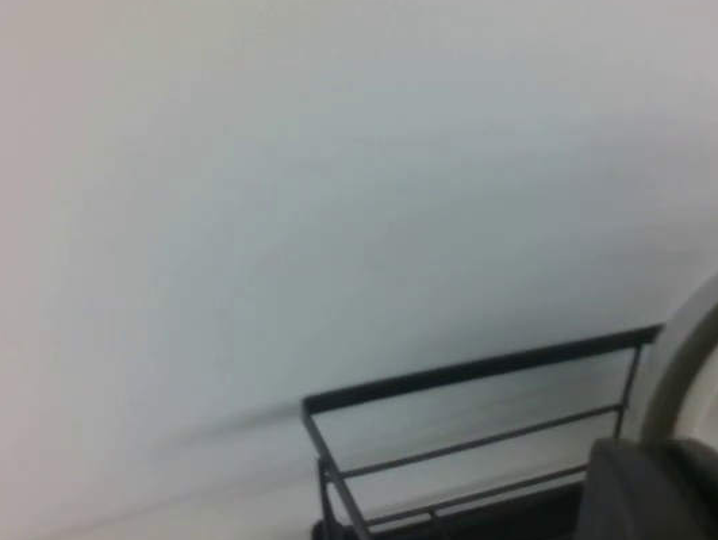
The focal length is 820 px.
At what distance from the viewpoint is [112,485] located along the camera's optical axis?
460mm

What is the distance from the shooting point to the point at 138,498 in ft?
1.545

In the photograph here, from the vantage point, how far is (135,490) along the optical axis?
0.468 m

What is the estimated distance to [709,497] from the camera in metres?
0.097

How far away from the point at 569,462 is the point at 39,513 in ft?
1.130

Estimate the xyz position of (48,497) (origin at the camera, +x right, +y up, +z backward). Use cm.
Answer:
(-17.2, -12.6, -44.9)

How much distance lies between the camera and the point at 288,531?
19.67 inches

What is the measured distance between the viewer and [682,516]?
90 mm

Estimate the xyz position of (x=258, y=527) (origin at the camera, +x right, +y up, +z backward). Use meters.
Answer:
(-0.062, -0.159, -0.500)

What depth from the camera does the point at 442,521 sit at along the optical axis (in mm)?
508

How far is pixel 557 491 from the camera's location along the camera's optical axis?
0.538m

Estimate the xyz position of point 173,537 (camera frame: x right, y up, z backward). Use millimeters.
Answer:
(-111, -161, -487)

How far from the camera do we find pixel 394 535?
0.498 meters

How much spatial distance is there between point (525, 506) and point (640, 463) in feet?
1.469
